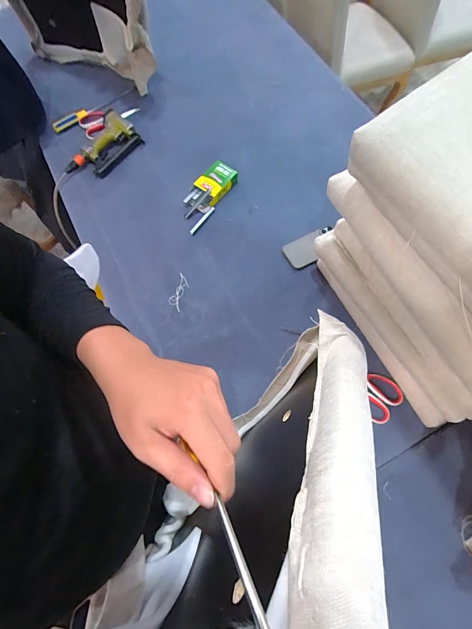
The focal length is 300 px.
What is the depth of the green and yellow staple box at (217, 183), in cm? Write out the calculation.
Edges: (237, 173), (209, 203)
Actual size ≈ 11.6 cm
Size in pixels = sqrt((237 - 209)^2 + (203 - 173)^2) = 41 px
Distance = focal length * actual size / size in pixels = 300 * 11.6 / 41 = 84.9 cm
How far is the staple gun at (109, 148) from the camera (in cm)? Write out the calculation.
Edges: (66, 174), (128, 120)
Actual size ≈ 24.6 cm
Size in pixels = sqrt((128 - 66)^2 + (174 - 120)^2) = 82 px
Distance = focal length * actual size / size in pixels = 300 * 24.6 / 82 = 90.0 cm
